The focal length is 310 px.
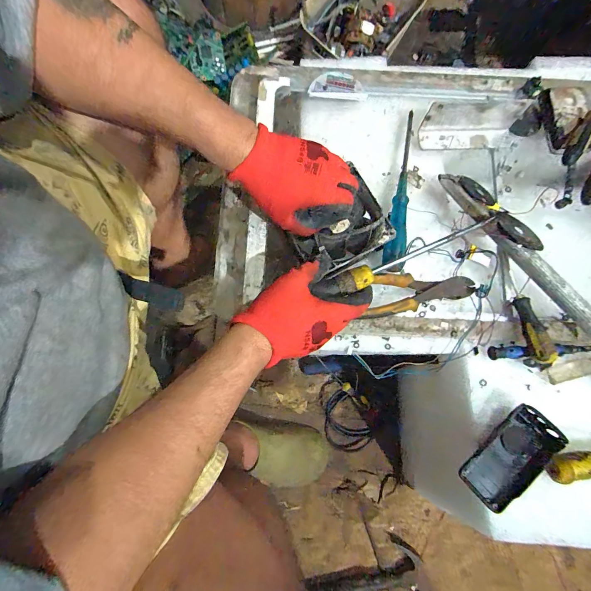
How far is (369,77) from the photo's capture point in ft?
1.545

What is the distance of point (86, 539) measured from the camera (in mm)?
179

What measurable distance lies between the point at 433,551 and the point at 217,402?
2.028 ft

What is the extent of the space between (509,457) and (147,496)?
0.387m

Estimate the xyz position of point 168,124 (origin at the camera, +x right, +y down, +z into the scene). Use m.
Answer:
(-0.121, -0.162, 0.291)

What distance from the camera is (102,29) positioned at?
246 millimetres

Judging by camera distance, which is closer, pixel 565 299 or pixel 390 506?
pixel 565 299

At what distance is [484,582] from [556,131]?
2.634ft

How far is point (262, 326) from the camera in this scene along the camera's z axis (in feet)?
0.978

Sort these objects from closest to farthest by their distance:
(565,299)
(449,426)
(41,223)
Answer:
(41,223), (565,299), (449,426)

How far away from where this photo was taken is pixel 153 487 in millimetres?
213

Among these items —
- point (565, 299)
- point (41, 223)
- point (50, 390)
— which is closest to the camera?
point (50, 390)

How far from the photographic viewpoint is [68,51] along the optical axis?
24.8 cm

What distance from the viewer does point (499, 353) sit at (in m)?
0.400

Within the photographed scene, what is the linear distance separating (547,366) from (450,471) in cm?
28.8

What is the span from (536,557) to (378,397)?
1.384ft

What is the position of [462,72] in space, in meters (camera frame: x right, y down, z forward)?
(0.259, -0.345, 0.476)

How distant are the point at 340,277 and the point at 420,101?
12.69 inches

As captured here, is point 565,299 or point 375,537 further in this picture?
point 375,537

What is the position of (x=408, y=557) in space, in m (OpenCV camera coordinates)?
(0.213, 0.493, 0.578)

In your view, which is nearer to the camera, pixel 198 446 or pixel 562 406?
pixel 198 446

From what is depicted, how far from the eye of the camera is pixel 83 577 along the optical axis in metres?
0.170

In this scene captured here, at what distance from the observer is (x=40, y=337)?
8.91 inches
